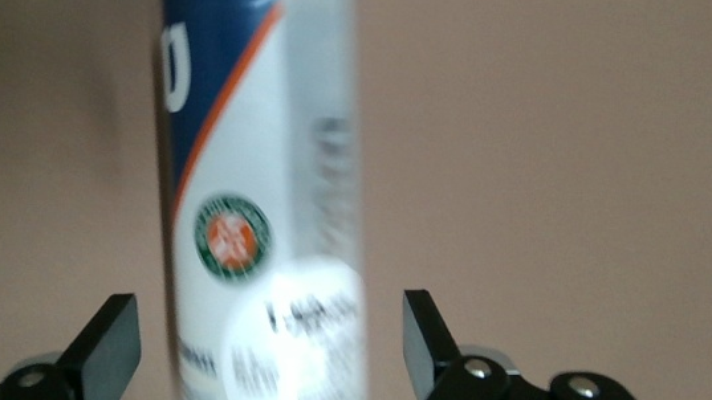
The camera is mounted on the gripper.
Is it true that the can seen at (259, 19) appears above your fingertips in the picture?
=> Yes.
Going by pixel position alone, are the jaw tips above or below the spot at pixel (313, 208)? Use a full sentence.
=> The jaw tips appear below the spot at pixel (313, 208) in the photo.
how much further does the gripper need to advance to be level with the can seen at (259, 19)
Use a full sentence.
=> Projected onto the approach axis, the distance from the fingertips to the can seen at (259, 19) comes to 0.4 inches.
